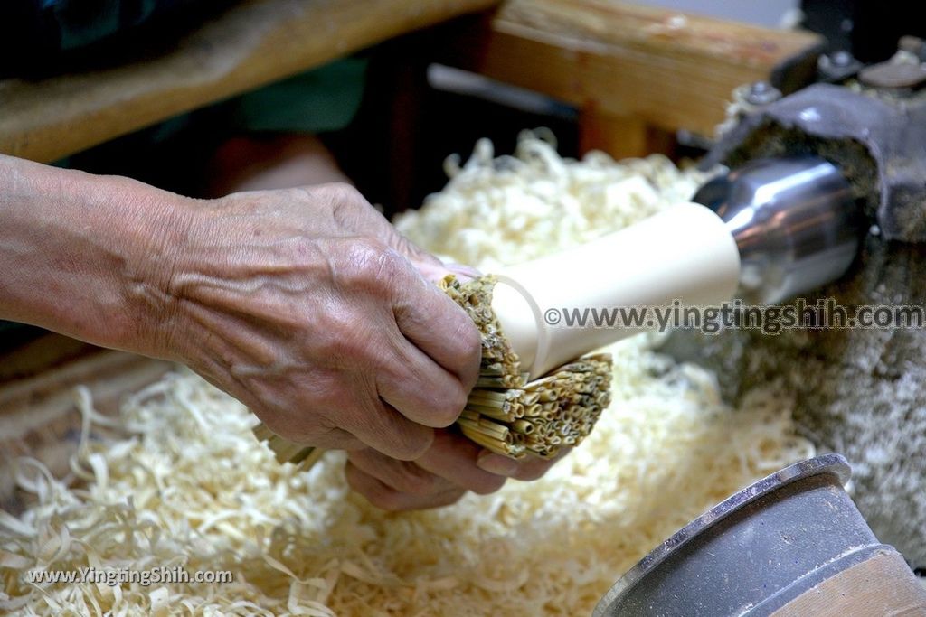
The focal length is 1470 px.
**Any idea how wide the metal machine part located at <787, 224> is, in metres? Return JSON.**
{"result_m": 0.05}

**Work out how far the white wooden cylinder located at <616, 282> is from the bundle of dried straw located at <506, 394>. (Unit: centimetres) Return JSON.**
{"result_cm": 6}

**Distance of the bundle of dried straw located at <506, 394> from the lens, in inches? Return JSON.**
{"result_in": 18}

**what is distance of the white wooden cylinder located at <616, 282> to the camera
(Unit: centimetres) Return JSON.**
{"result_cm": 47}

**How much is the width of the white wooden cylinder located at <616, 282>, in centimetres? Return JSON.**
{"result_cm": 3}

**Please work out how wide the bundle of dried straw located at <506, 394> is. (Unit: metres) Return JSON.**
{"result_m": 0.06}

